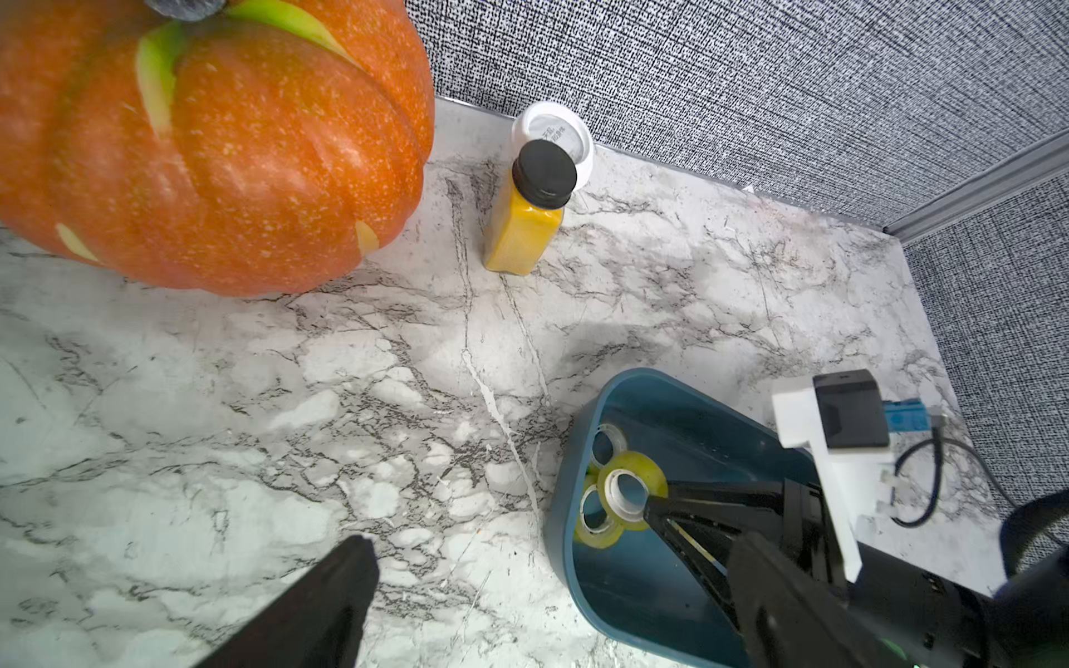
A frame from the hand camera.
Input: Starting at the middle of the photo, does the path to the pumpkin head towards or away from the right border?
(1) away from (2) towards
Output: 1
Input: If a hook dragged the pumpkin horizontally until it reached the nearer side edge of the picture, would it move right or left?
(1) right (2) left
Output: 2
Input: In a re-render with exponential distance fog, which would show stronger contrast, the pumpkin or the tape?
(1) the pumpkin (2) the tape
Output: 1
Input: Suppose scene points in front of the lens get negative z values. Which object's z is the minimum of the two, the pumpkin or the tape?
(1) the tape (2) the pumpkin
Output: 1
